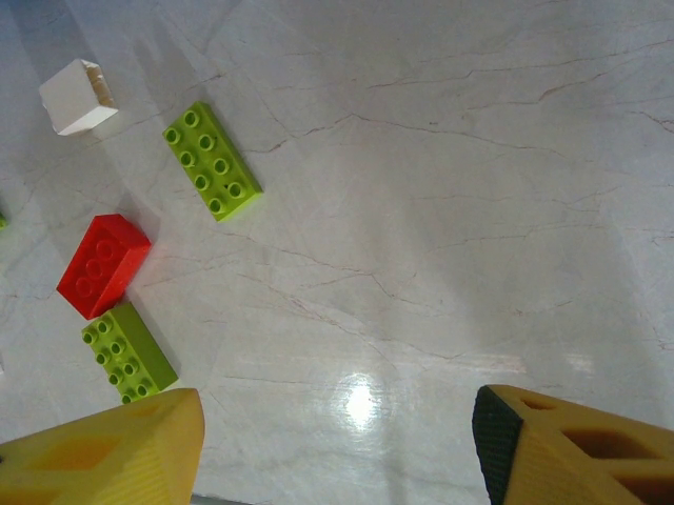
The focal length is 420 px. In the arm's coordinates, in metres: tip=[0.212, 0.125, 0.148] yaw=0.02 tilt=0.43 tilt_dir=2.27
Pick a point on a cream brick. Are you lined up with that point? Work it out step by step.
Cream brick: at (77, 97)
Going straight down, the gripper lands at: (407, 285)
Offset right in the image ≈ -0.197 m
Offset up in the image ≈ 0.111 m
Image right, in the arm's axes = (cos(yaw), sin(yaw)) = (cos(0.02), sin(0.02)) = (1.000, 0.020)
Image up, in the arm's axes = (-sin(yaw), cos(yaw)) = (-0.020, 1.000)
Move = offset right * image right + offset up * image up = -0.197 * (1.000, 0.020) + 0.111 * (-0.020, 1.000) = (-0.199, 0.107) m
New position = tip + move = (0.212, 0.125) + (-0.199, 0.107) = (0.013, 0.232) m
Distance to move = sqrt((-0.199)^2 + 0.107^2) = 0.226 m
Lined up (within 0.02 m)? 0.226 >= 0.02, so no
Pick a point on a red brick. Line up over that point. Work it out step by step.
Red brick: at (101, 264)
Going straight down, the gripper lands at: (407, 285)
Offset right in the image ≈ -0.187 m
Offset up in the image ≈ 0.009 m
Image right, in the arm's axes = (cos(yaw), sin(yaw)) = (cos(0.02), sin(0.02)) = (1.000, 0.020)
Image up, in the arm's axes = (-sin(yaw), cos(yaw)) = (-0.020, 1.000)
Move = offset right * image right + offset up * image up = -0.187 * (1.000, 0.020) + 0.009 * (-0.020, 1.000) = (-0.187, 0.005) m
New position = tip + move = (0.212, 0.125) + (-0.187, 0.005) = (0.025, 0.130) m
Distance to move = sqrt((-0.187)^2 + 0.005^2) = 0.187 m
Already lined up (within 0.02 m)? 0.187 >= 0.02, so no
